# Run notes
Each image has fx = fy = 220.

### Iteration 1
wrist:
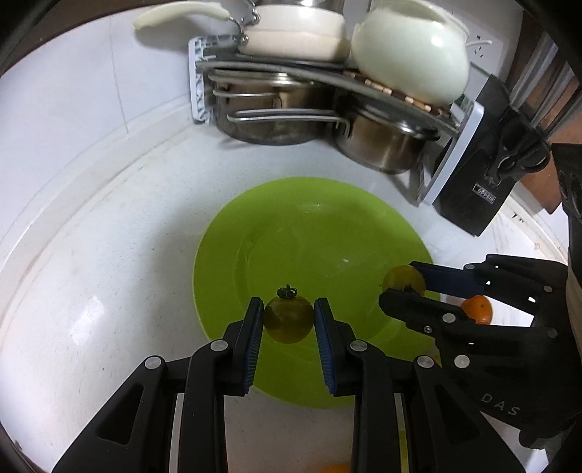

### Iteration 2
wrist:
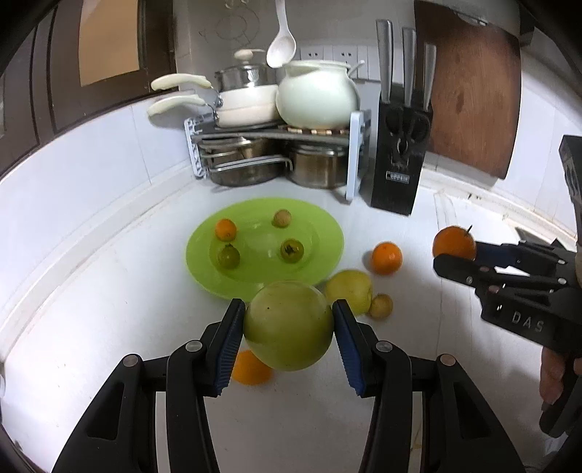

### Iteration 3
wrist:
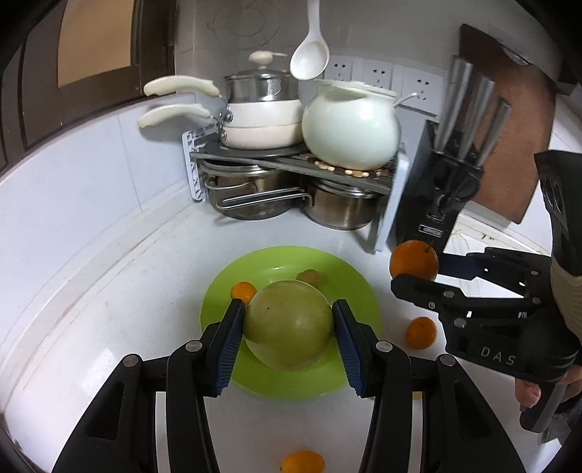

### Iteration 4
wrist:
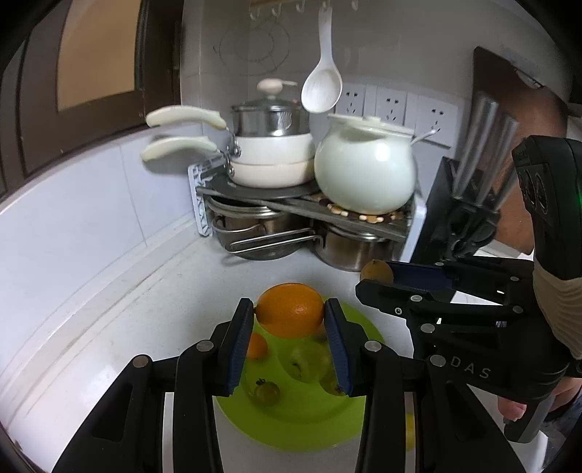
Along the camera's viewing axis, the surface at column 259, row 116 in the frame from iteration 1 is 8.9 in out.
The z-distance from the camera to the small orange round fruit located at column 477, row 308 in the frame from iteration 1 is 6.1 in.
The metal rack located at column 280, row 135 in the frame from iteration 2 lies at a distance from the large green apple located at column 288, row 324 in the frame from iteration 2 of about 14.1 in.
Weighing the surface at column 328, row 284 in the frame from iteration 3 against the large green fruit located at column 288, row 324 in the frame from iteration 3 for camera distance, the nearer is the large green fruit located at column 288, row 324 in the frame from iteration 3.
